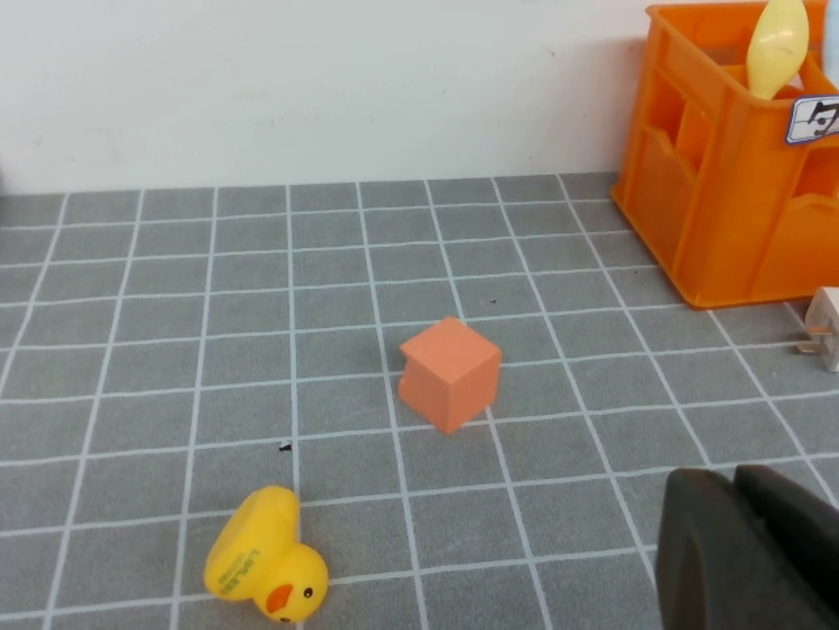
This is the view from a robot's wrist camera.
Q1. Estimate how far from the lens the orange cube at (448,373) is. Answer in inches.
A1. Roughly 14.6 inches

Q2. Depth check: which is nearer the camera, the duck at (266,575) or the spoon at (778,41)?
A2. The duck

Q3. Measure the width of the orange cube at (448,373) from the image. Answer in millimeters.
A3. Roughly 55 millimeters

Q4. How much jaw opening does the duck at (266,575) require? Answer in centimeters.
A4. Roughly 4.5 centimeters

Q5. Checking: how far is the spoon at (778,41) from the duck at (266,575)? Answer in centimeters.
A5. Roughly 37.8 centimeters

